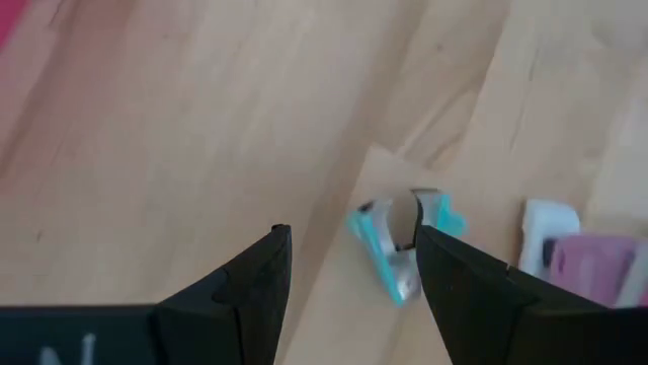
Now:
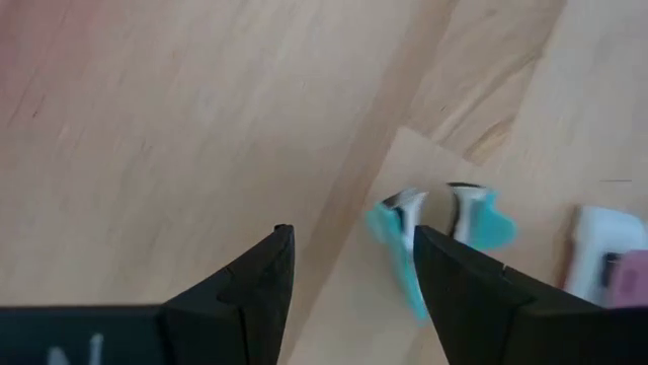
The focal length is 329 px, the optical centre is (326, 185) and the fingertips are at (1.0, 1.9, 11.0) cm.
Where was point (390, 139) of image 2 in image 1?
[363, 156]
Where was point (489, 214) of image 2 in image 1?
[446, 214]
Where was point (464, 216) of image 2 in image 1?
[425, 217]
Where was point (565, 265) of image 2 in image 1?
[516, 251]
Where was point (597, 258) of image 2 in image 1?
[540, 243]
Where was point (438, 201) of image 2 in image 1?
[405, 205]
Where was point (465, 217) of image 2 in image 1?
[426, 218]
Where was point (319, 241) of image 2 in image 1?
[309, 244]
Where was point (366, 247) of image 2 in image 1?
[350, 249]
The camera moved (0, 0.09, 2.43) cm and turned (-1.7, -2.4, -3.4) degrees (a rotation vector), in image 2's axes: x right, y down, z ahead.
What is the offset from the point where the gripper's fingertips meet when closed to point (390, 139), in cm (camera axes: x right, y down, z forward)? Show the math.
Match in image 1: (363, 156)
Lens distortion: small
Without the rotation = (363, 156) rotated by (1.7, 2.4, 3.4) degrees = (379, 149)
Disparity in x = 379 - 390 = -11 px
Pixels from centre = 379 - 326 = 53 px
Depth = (focal length * move right - pixels from centre * move ahead) / disparity = (329 * 0 - 53 * 2.43) / (-11) = (0 - 128.79) / (-11) = -128.79 / (-11) = 11.7 cm
Right of the camera = (x - centre x) * depth / focal length = (390 - 326) * 11.7 / 329 = 2.3 cm
Down from the camera = (y - centre y) * depth / focal length = (139 - 185) * 11.7 / 329 = -1.6 cm
From the fingertips = (right, down, depth) - fingertips = (2.3, -1.6, 11.7) - (1.0, 1.9, 11.0) = (1.3, -3.5, 0.7) cm
Between the fingers? no
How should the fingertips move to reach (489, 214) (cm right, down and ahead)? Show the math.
Match in image 1: (446, 214)
Lens distortion: small
Without the rotation = (446, 214) rotated by (1.7, 2.4, 3.4) degrees = (460, 212)
Disparity in x = 460 - 489 = -29 px
Pixels from centre = 460 - 326 = 134 px
Depth = (focal length * move right - pixels from centre * move ahead) / disparity = (329 * 0 - 134 * 2.43) / (-29) = (0 - 325.62) / (-29) = -325.62 / (-29) = 11.2 cm
Right of the camera = (x - centre x) * depth / focal length = (489 - 326) * 11.2 / 329 = 5.5 cm
Down from the camera = (y - centre y) * depth / focal length = (214 - 185) * 11.2 / 329 = 1.0 cm
From the fingertips = (right, down, depth) - fingertips = (5.5, 1.0, 11.2) - (1.0, 1.9, 11.0) = (4.5, -0.9, 0.2) cm
Between the fingers? maybe
